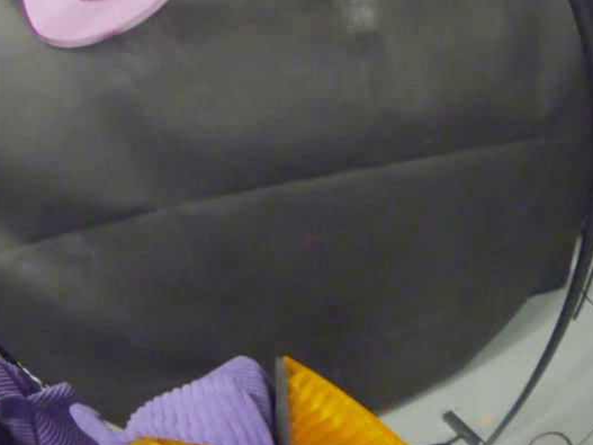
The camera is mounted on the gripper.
depth check: the spot at (194, 354) vs the spot at (425, 65), which is farther
=> the spot at (194, 354)
Taking the spot at (253, 142) as the closer one, how much farther is the spot at (214, 301)?
=> approx. 7.5 cm
In this picture, how far from the camera is the spot at (548, 65)?
=> approx. 48.2 cm
